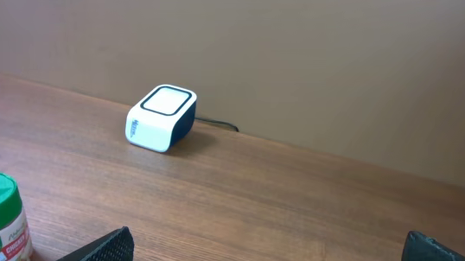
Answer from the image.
Operator: Camera view: the jar left or right of the gripper? Reply in plain English.
Robot: With the gripper as reference, the jar sits to the left.
Operator: tcp to the jar along the approach axis, how far
Reply in plain English.
Robot: Along where the gripper points, the separation between its tips and the jar is 11 cm.
